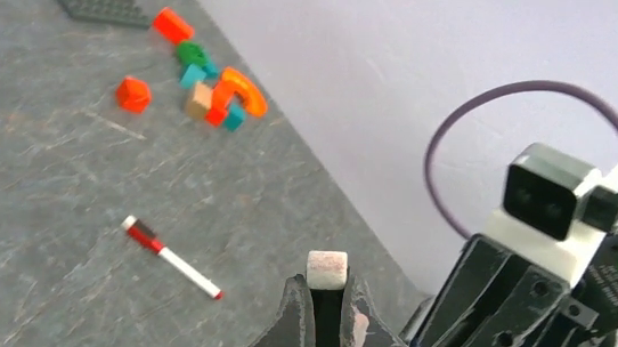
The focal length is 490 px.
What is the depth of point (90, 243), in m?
0.410
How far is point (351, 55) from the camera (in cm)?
81.5
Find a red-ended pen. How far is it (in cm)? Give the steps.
Position in the image: (139, 232)
Edges: (124, 220), (221, 296)
Apparent span = √((221 − 124)² + (296 − 220)²) = 123 px
Actual span ≈ 11.2 cm
Depth = focal length × actual span ÷ apparent span = 490 × 11.2 ÷ 123 = 44.6 cm
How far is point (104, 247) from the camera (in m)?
0.418
